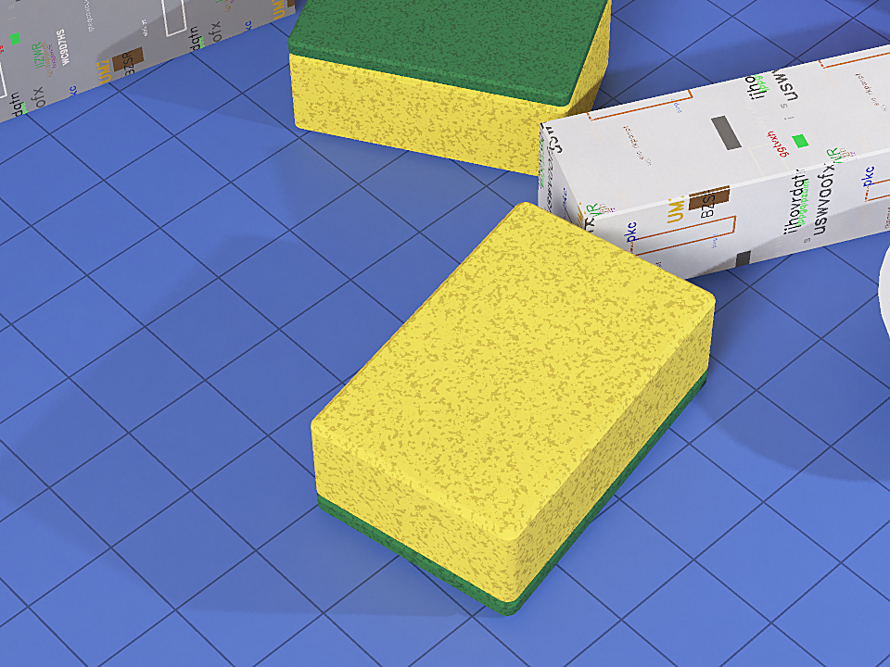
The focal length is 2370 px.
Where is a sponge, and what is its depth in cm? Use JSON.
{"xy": [513, 405], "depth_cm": 66.2}
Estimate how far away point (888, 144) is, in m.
0.726
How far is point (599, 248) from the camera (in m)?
0.699
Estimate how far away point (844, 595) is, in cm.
66.6
